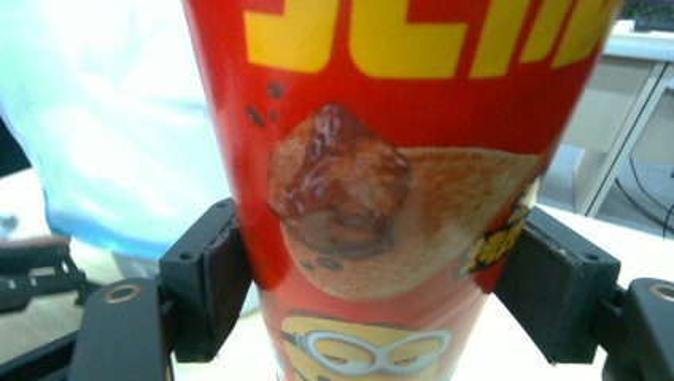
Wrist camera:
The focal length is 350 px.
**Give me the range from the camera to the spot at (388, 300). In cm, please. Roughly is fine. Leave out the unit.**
6

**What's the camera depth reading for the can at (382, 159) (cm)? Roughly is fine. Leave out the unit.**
5

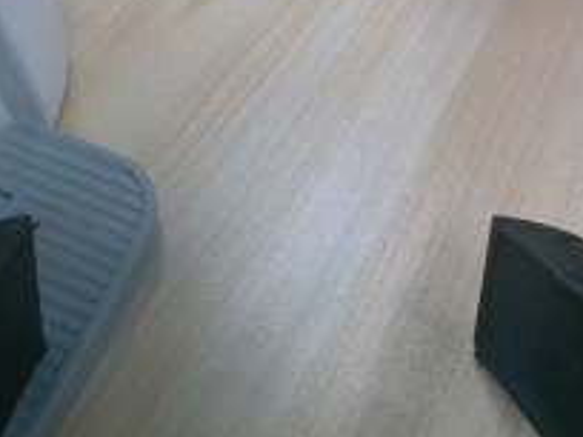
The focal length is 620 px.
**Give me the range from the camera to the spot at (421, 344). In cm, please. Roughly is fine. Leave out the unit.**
11

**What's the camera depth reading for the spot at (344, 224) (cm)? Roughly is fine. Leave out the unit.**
12

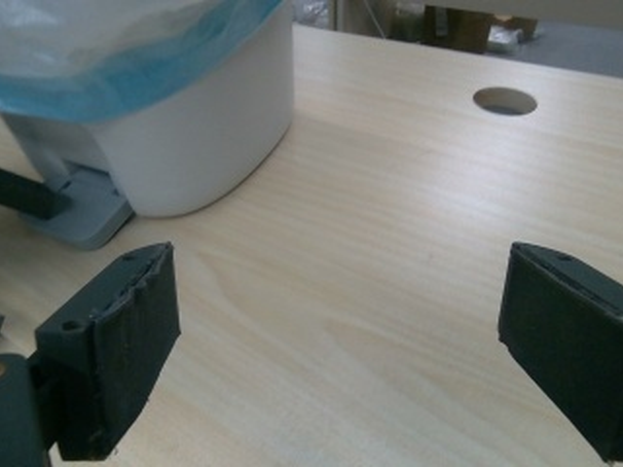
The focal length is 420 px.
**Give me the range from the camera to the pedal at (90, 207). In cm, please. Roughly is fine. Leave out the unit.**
26

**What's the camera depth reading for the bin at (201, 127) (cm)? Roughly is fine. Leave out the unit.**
23

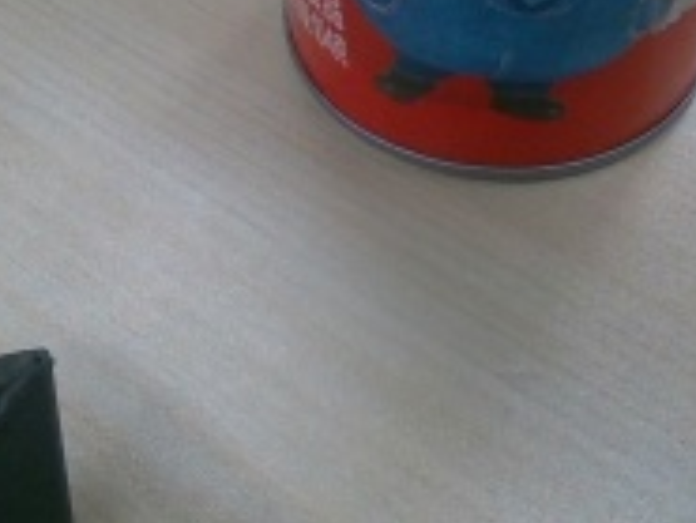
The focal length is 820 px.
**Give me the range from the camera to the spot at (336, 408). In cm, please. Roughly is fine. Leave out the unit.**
11

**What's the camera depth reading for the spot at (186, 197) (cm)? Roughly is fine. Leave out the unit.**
12

